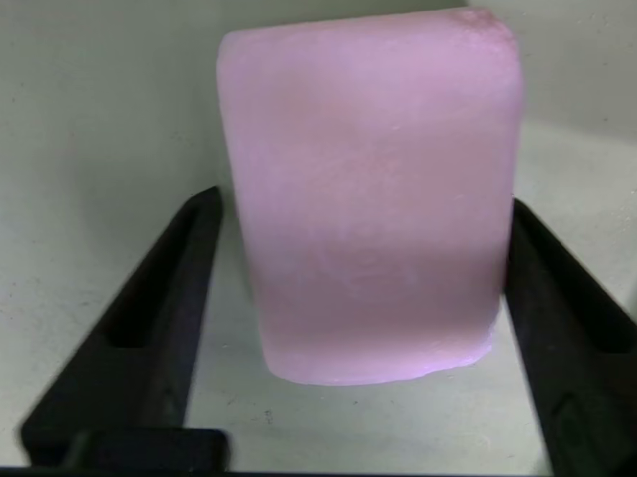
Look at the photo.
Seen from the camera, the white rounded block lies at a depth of 9.4 cm.
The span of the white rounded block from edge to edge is 5.7 cm.
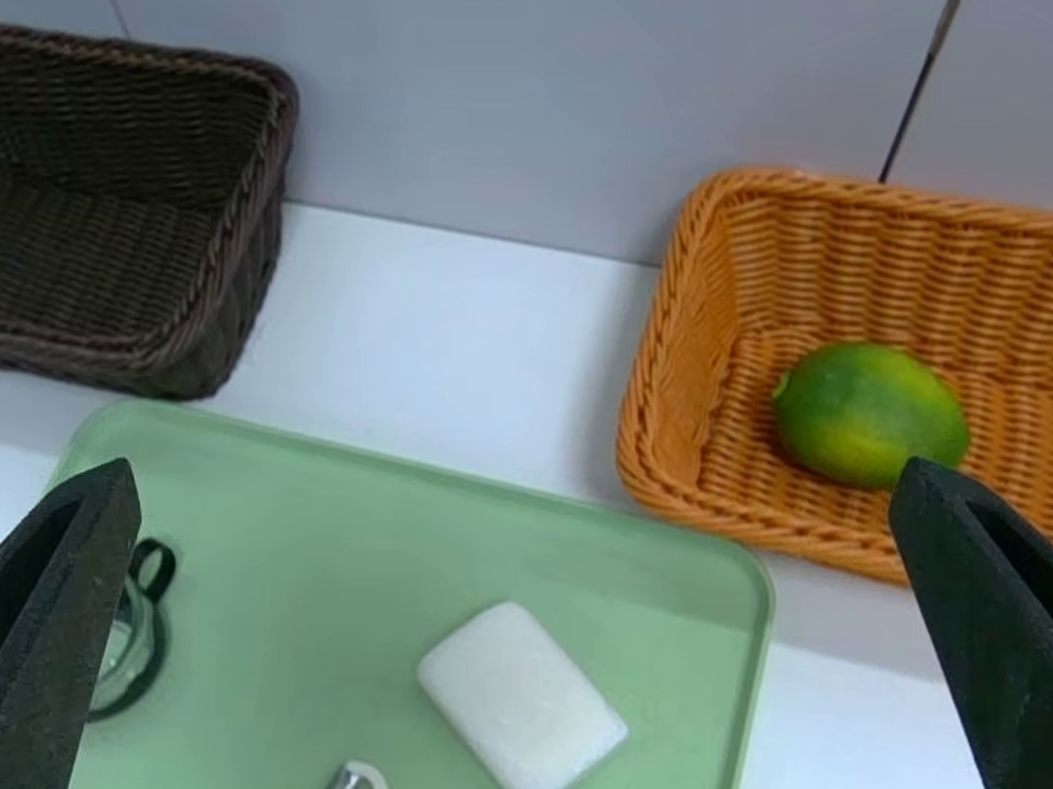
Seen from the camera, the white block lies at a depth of 44.1 cm.
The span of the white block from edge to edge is 6.0 cm.
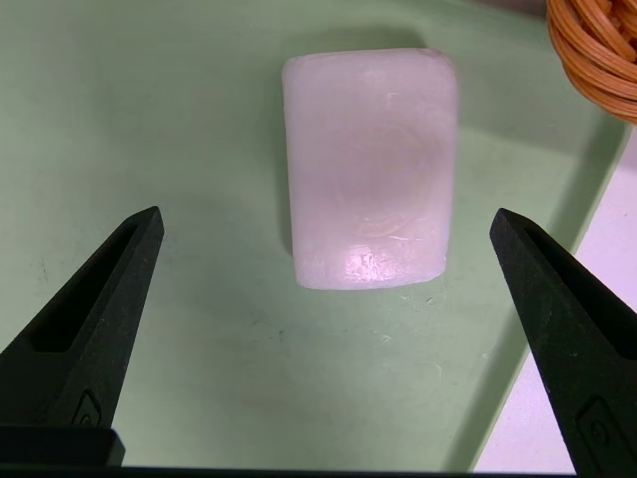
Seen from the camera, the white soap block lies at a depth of 15.1 cm.
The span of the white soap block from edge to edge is 5.8 cm.
